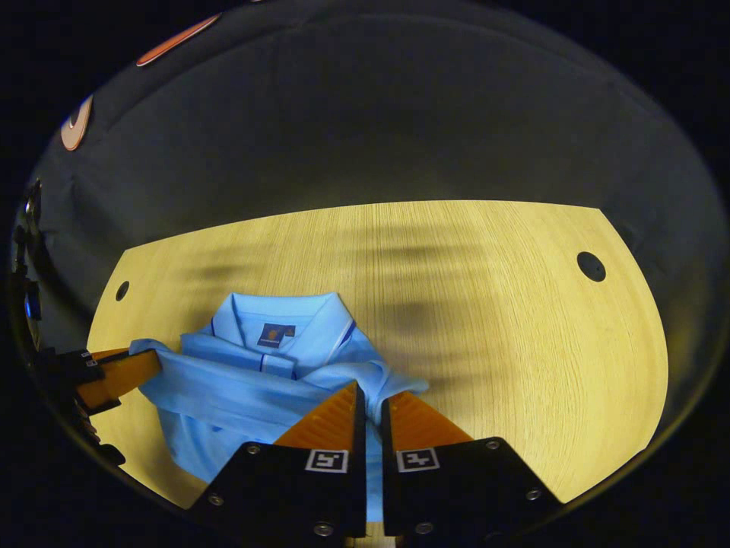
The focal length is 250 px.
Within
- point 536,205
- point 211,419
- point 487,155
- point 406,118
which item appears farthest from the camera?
point 536,205

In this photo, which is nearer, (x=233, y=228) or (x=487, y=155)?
(x=487, y=155)

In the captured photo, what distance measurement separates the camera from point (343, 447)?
0.072 m

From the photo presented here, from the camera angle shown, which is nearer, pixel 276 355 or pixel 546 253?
pixel 276 355

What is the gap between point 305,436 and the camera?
78 millimetres

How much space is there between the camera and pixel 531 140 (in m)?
0.215

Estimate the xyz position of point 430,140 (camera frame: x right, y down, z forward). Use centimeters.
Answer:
(7.7, -18.0, 24.3)

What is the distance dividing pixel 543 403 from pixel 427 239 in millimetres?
259

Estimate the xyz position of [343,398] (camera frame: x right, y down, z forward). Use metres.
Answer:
(-0.012, 0.075, 0.114)

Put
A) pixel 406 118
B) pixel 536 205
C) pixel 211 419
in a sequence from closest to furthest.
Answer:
1. pixel 211 419
2. pixel 406 118
3. pixel 536 205

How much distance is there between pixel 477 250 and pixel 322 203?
23.7 cm

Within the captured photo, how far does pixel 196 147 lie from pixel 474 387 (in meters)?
0.433

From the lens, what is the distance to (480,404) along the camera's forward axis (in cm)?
17.0

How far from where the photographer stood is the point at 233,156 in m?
0.243

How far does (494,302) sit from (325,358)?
186 mm

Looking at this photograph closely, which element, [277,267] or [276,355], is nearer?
[276,355]

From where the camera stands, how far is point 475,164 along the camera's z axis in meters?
0.272

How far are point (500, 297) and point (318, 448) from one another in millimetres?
242

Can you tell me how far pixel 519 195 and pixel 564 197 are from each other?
102 mm

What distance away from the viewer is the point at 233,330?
24.6 cm

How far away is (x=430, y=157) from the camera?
26.8 cm

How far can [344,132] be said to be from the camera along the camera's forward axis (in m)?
0.234

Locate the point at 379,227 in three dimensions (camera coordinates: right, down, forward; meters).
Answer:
(0.021, -0.074, 0.333)
